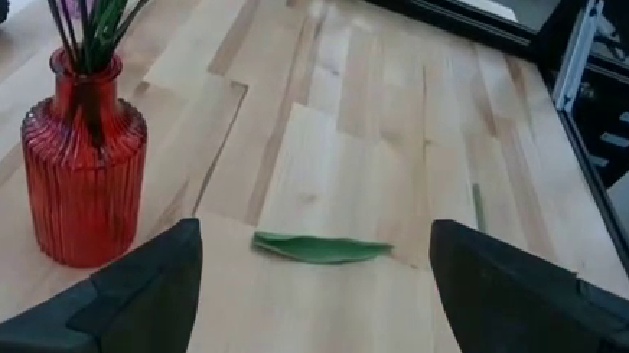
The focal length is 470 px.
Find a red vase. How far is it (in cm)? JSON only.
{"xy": [85, 128], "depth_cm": 21.7}
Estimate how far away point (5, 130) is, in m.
0.323
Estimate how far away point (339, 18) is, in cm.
58.8
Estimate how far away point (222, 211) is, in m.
0.326
